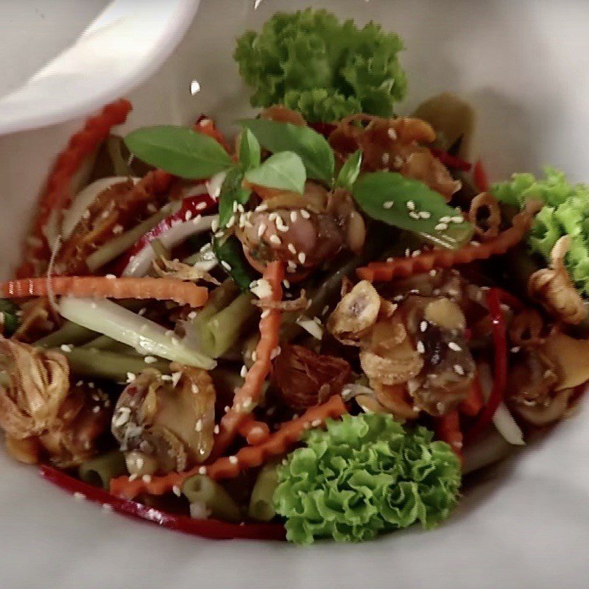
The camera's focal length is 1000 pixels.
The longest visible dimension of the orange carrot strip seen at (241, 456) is 0.07 m.
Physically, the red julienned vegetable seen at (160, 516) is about 0.07 m in length.
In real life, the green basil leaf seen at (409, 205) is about 0.04 m long.
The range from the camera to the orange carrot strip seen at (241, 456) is 0.28 m.
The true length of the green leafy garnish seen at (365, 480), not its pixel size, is 0.05 m.
